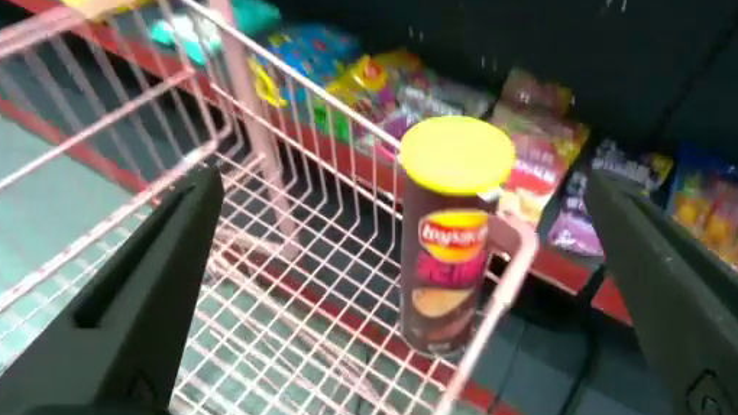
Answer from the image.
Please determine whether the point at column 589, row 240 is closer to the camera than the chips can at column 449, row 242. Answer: No
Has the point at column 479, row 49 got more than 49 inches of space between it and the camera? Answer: No
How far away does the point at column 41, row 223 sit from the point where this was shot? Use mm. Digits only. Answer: 1146
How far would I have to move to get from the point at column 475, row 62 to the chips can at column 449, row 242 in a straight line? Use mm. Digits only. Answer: 595
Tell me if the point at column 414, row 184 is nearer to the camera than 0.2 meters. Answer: No
